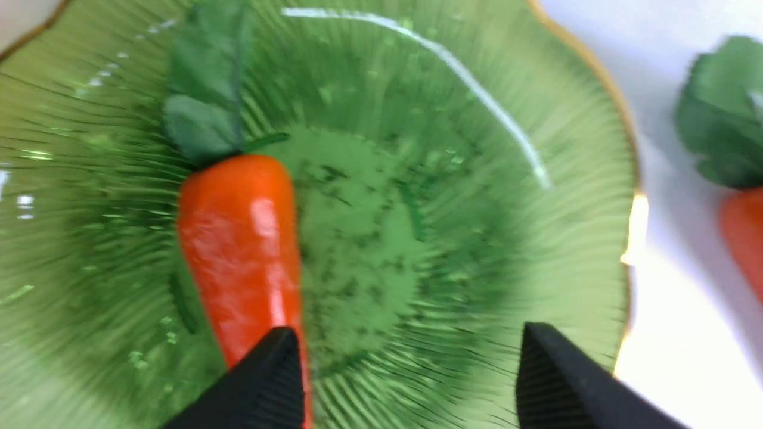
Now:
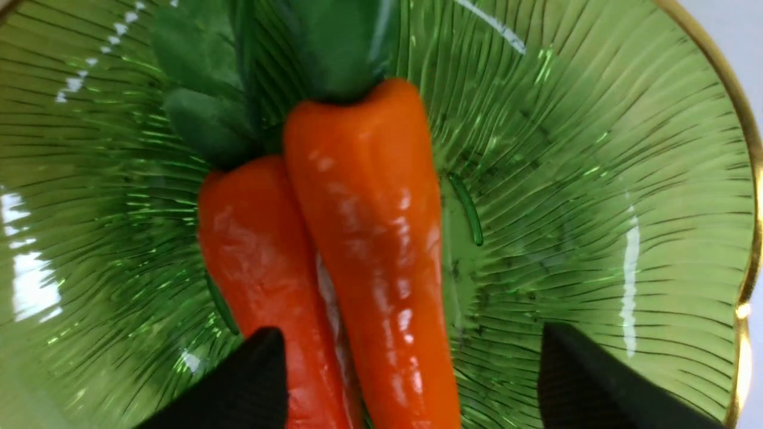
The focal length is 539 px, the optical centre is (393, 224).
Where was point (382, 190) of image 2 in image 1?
moved
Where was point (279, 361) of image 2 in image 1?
on the gripper
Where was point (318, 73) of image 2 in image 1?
moved
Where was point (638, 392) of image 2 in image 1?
on the gripper
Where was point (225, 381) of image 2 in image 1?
on the gripper
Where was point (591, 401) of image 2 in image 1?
on the gripper
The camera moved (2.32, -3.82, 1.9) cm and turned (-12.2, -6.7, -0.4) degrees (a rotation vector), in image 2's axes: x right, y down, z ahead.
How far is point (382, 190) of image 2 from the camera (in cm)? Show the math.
In image 1: it moved, so can't triangulate
Depth ≈ 14.1 cm
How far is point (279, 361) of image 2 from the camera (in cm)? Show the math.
In image 1: it moves with the camera, so can't triangulate
Depth ≈ 11.2 cm
